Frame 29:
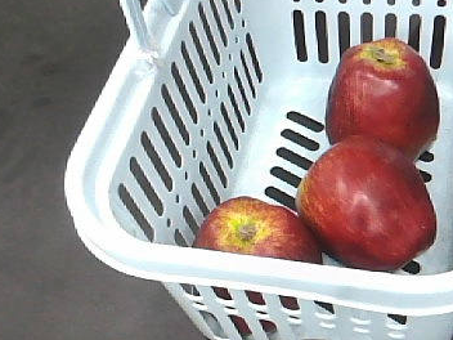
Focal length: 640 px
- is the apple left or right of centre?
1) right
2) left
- 1) right
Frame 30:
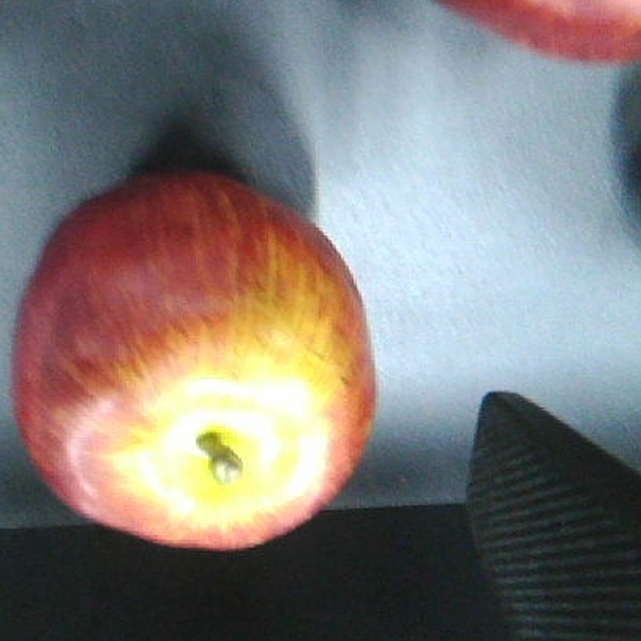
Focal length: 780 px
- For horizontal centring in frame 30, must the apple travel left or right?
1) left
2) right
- 2) right
